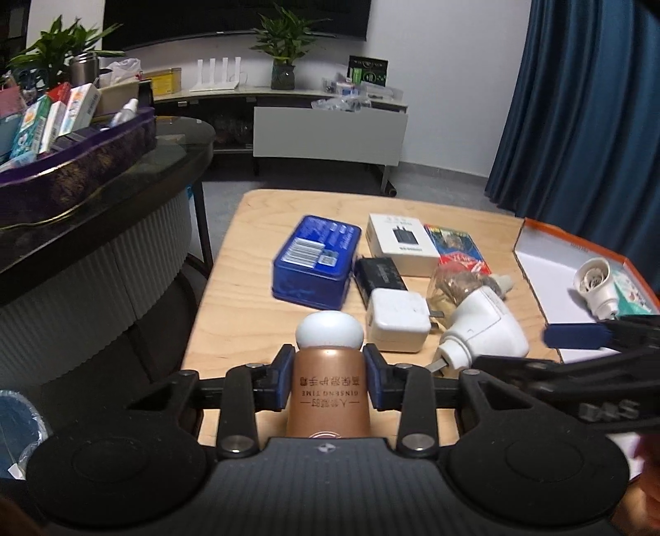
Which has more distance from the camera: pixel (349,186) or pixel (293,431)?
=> Farther: pixel (349,186)
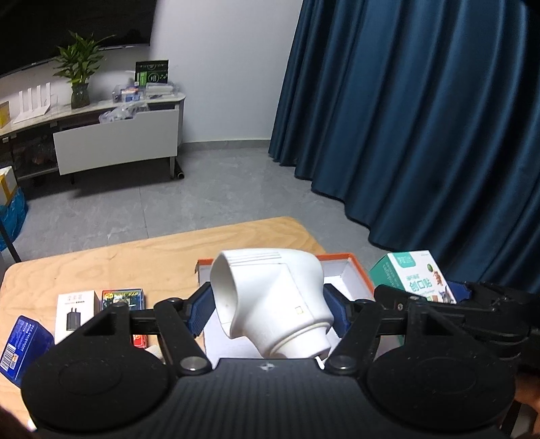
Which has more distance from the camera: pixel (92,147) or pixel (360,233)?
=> Farther: pixel (360,233)
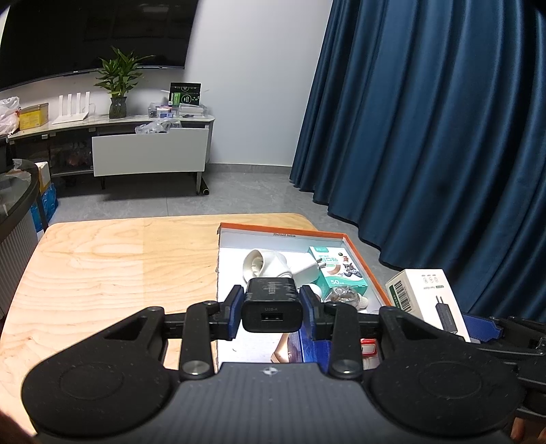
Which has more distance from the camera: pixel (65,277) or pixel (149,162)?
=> Farther: pixel (149,162)
